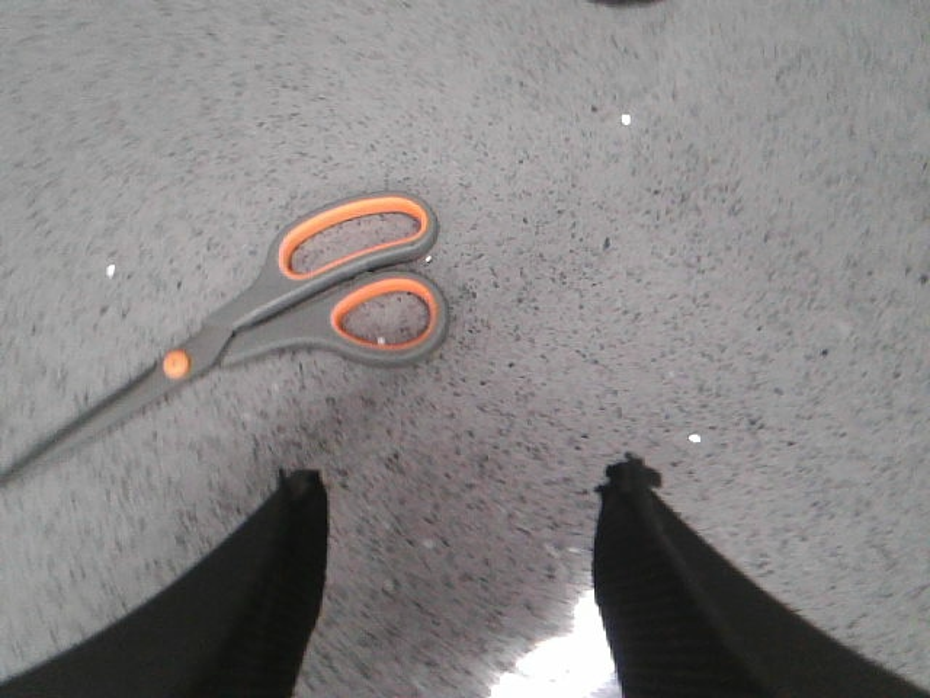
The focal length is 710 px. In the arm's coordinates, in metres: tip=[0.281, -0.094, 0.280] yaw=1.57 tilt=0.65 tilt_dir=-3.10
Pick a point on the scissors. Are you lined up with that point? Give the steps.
Scissors: pixel (292, 311)
Where the gripper would land if lowered vertically: (462, 529)
Gap right in the image: about -0.073 m
Gap up in the image: about 0.084 m
Image right, in the arm's axes = (cos(yaw), sin(yaw)) = (cos(1.57), sin(1.57)) = (0.001, 1.000)
Image up, in the arm's axes = (-sin(yaw), cos(yaw)) = (-1.000, 0.001)
Move = gap right * image right + gap up * image up = -0.073 * (0.001, 1.000) + 0.084 * (-1.000, 0.001) = (-0.084, -0.073) m
Target = tip + move = (0.281, -0.094) + (-0.084, -0.073) = (0.197, -0.167) m
Length of the move = sqrt((-0.084)^2 + (-0.073)^2) = 0.111 m
Lined up (within 0.02 m)? 0.111 >= 0.02, so no
